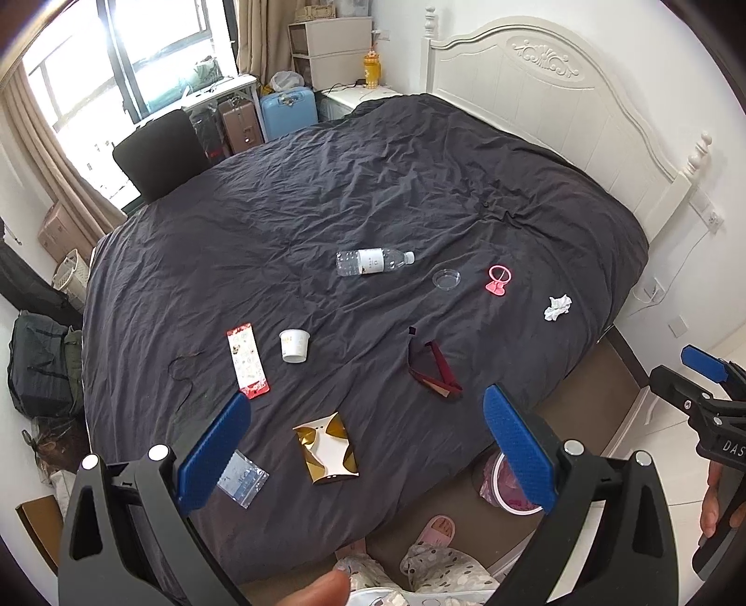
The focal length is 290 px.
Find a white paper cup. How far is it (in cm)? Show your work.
Pixel: (293, 339)
Endpoints: (294, 329), (294, 363)
Apparent size = 363 − 329 = 34 px
Physical size ≈ 7.6 cm
Depth = focal length × physical size / apparent size = 290 × 7.6 / 34 = 64.8 cm
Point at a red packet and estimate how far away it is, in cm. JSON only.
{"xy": [250, 373], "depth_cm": 64.0}
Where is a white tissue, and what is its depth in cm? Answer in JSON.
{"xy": [560, 306], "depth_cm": 68.8}
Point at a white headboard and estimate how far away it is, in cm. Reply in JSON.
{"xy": [529, 99], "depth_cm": 86.4}
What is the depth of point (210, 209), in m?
0.946
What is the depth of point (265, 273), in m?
0.789
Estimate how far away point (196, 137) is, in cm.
100.6
